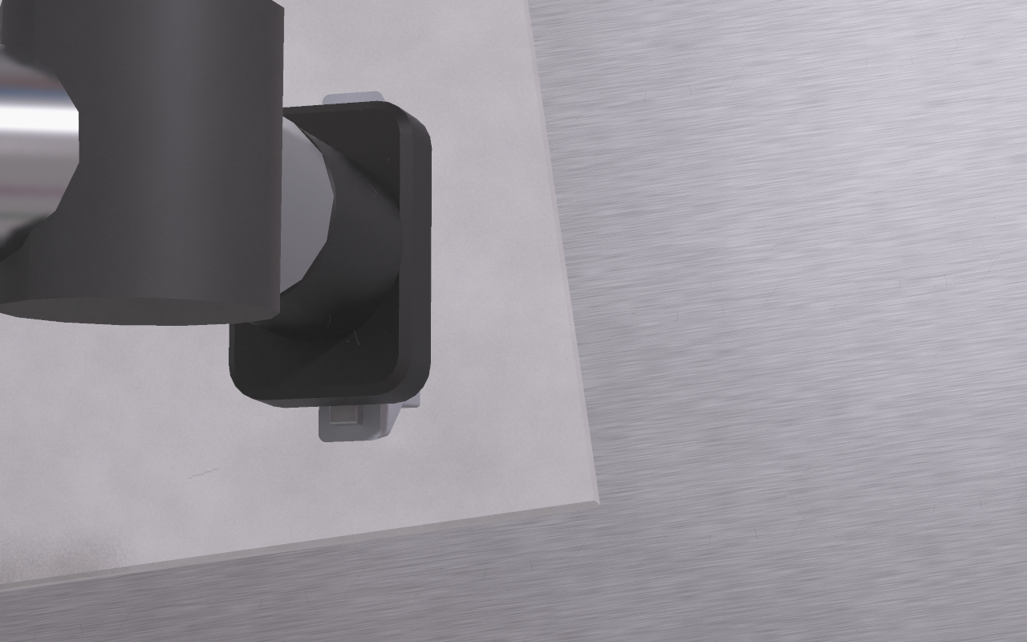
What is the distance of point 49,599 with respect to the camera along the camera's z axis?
2.18 meters

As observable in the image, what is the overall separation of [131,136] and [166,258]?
0.105 ft

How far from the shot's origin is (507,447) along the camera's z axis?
128.3 centimetres

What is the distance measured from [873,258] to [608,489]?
0.23 meters

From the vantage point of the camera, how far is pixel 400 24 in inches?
51.16

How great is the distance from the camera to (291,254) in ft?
3.00

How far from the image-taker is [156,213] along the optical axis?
2.735 feet

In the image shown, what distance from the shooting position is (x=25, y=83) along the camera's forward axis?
0.84 meters

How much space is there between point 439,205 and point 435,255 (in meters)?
0.02

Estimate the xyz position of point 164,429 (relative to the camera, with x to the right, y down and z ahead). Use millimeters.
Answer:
(-136, 42, 1284)

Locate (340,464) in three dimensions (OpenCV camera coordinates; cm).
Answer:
(-6.7, 5.6, 128.3)

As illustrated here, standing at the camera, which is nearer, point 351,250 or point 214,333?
point 351,250

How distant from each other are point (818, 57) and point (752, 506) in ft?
1.00

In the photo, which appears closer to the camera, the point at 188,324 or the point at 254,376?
the point at 188,324

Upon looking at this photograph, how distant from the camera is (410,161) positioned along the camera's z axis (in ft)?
3.27

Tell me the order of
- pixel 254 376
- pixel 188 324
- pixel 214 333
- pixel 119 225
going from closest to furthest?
1. pixel 119 225
2. pixel 188 324
3. pixel 254 376
4. pixel 214 333

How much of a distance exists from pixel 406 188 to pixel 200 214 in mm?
163

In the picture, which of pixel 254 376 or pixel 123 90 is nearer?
pixel 123 90

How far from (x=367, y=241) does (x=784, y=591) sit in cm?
125.9

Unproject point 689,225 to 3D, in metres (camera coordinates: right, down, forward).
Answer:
(0.118, -0.064, 2.206)

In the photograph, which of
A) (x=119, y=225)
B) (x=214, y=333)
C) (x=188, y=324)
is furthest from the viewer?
(x=214, y=333)

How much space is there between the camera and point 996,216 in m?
2.21

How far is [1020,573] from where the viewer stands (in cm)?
218.2
